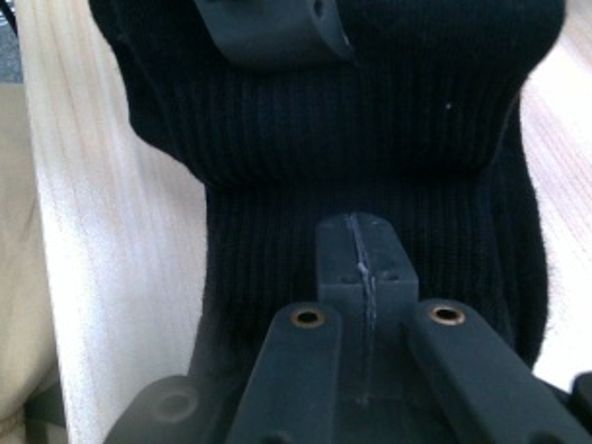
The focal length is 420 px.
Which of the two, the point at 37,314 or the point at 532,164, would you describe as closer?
the point at 532,164

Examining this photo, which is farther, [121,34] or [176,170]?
[176,170]

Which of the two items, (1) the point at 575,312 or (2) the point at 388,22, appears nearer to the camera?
(2) the point at 388,22

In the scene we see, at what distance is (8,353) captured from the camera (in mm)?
213

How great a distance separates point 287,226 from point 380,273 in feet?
0.098

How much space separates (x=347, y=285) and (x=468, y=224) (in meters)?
0.038

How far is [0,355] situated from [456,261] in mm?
222

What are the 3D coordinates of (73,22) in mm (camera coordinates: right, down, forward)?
(-87, -78, 167)

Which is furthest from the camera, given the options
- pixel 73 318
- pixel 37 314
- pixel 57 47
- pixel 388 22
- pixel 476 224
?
pixel 37 314

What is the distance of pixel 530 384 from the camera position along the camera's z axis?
52mm

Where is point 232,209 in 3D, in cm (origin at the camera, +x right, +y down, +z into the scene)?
(-1.4, -0.3, 9.9)

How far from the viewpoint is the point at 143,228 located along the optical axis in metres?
0.131

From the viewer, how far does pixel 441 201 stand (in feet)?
0.306

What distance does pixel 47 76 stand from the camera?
0.158 meters

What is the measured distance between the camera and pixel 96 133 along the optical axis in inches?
5.76

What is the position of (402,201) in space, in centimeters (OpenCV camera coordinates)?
(2.3, -0.4, 9.2)

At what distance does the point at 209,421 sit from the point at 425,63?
72mm

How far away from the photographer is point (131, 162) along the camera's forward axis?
0.141m

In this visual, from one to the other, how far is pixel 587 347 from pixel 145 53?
12.8cm

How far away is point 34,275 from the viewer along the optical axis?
228 mm

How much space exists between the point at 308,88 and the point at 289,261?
38 millimetres

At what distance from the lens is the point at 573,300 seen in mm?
113

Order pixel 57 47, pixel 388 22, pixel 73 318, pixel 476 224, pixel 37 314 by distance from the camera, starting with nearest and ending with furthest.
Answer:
pixel 388 22, pixel 476 224, pixel 73 318, pixel 57 47, pixel 37 314
